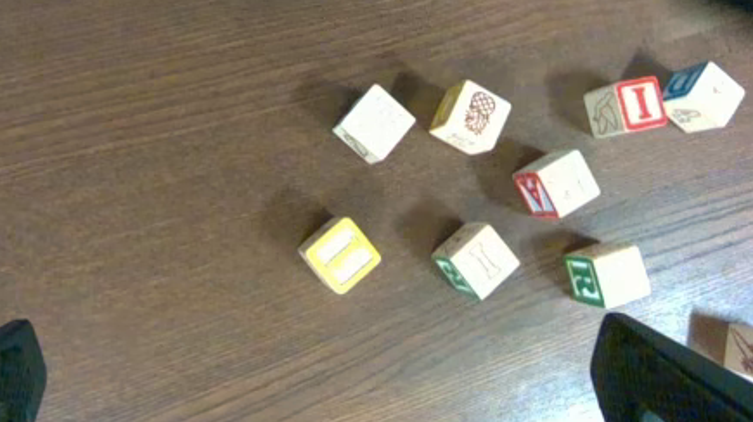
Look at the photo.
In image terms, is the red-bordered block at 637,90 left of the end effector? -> Nope.
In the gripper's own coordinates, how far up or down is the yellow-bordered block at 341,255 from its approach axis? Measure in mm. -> Go 105 mm down.
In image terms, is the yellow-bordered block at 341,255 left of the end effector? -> Nope.
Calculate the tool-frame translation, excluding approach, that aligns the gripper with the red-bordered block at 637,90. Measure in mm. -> Go 188 mm right and 43 mm down.
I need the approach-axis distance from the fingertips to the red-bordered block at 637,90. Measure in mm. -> It's 245 mm.
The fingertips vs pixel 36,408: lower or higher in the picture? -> In the picture, the fingertips appear higher than pixel 36,408.
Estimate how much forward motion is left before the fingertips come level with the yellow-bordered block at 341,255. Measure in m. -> Approx. 0.168 m.
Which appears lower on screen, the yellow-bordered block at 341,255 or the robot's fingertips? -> In the shot, the robot's fingertips appear lower than the yellow-bordered block at 341,255.
